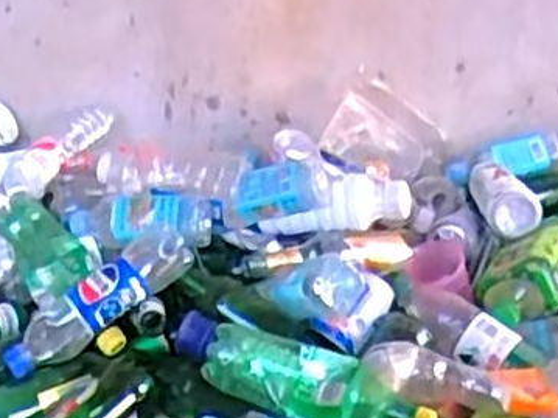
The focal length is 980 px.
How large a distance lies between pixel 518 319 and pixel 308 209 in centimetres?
26.9

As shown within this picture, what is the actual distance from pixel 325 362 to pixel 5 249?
38.9 centimetres

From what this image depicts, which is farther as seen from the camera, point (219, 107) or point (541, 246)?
point (219, 107)

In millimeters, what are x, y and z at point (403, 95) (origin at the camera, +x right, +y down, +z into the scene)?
(176, -163, 1407)

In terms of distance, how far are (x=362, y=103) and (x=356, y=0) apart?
145 millimetres

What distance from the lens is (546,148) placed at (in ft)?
4.719

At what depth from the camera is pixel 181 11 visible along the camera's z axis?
1.333 m

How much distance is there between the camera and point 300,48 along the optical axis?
1375mm

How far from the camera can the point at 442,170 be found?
4.699 feet

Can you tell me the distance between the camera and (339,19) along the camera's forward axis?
1373mm

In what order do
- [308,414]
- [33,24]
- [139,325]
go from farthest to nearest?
[33,24]
[139,325]
[308,414]

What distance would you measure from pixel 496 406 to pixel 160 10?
2.239ft

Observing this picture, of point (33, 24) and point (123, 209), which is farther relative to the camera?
point (33, 24)

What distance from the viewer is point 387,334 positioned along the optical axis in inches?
43.42

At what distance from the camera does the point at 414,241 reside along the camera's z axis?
126.7cm

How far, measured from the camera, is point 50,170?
1245 millimetres

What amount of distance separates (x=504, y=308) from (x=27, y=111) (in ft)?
2.263

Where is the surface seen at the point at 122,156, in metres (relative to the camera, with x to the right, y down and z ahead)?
(-0.204, -0.068, 1.253)

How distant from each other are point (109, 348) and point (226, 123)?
1.392 ft

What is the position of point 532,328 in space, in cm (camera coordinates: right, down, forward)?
(28.0, 13.2, 112.1)

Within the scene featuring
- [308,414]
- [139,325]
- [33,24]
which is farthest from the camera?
[33,24]

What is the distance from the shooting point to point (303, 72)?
1.377 meters

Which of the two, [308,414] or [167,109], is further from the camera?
[167,109]
